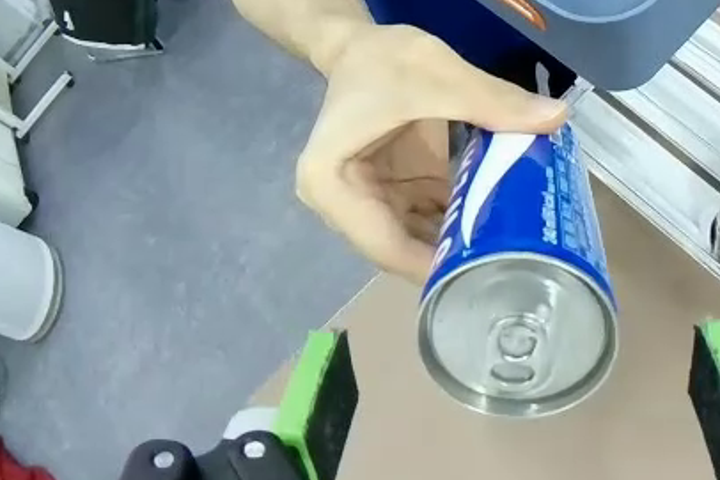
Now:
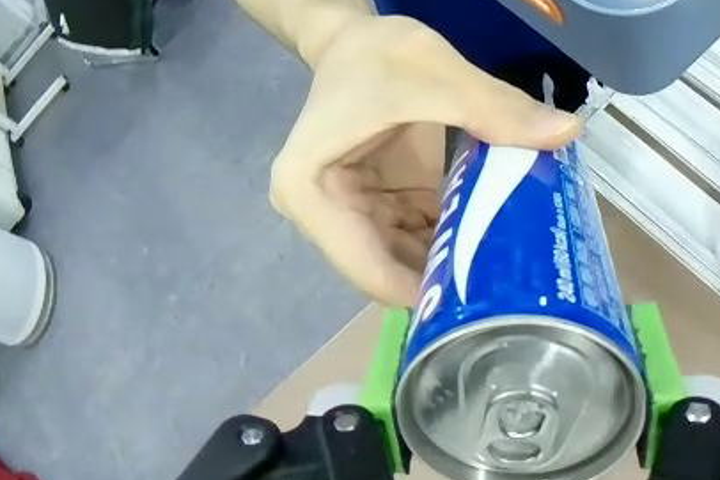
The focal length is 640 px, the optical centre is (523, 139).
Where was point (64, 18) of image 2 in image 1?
[69, 15]
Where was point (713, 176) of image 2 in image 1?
[696, 152]
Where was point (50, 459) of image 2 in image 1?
[61, 451]
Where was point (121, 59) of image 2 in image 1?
[125, 54]
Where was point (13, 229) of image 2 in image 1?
[20, 225]
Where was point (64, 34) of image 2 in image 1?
[69, 30]
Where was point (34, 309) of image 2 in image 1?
[43, 303]
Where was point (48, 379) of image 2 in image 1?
[59, 371]
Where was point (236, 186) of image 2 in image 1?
[242, 176]
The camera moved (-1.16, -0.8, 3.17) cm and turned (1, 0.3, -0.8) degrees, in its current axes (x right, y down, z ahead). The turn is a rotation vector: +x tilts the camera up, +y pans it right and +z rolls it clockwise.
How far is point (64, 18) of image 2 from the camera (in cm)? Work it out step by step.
Same point in image 1: (69, 15)
Lens distortion: too large to triangulate
Depth: about 175.2 cm
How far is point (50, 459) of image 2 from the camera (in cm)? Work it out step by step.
Same point in image 1: (61, 451)
Lens distortion: too large to triangulate
Depth: about 147.4 cm
